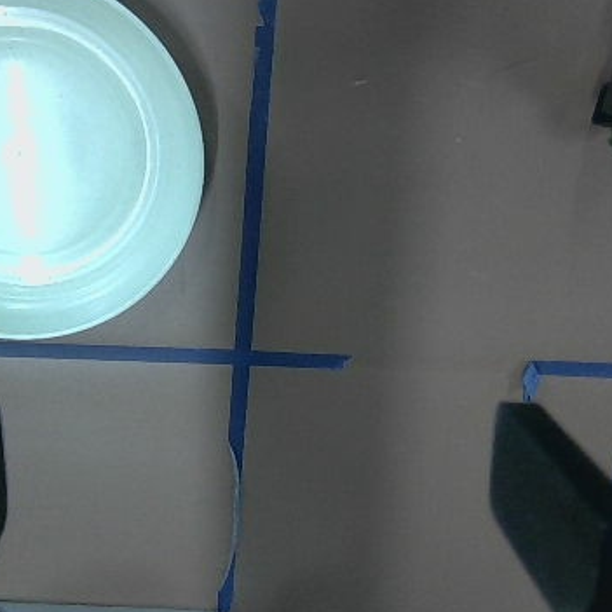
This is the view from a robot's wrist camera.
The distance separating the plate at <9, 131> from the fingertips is 30.2 cm.
